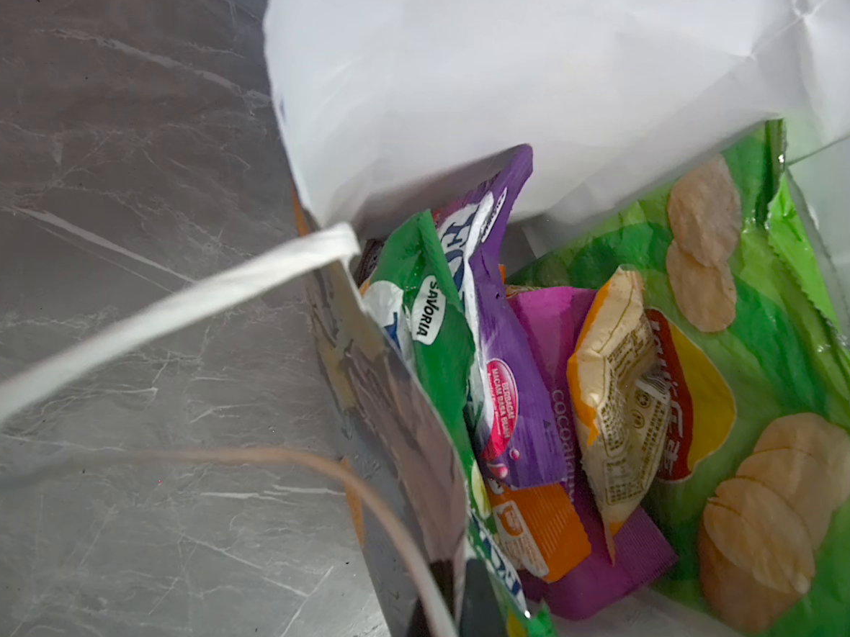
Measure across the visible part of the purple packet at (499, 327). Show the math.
Physical size: about 11.2 cm
Opposite edges: (482, 183), (518, 487)
Apparent size = sqrt((518 - 482)^2 + (487 - 183)^2) = 306 px
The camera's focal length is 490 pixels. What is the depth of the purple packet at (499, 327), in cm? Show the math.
Distance from the camera = focal length * physical size / apparent size = 490 * 11.2 / 306 = 17.9 cm
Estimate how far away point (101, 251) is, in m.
0.30
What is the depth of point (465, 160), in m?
0.20
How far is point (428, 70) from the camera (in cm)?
12.9
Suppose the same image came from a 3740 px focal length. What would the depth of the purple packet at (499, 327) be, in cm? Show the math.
Distance from the camera = focal length * physical size / apparent size = 3740 * 11.2 / 306 = 136.9 cm
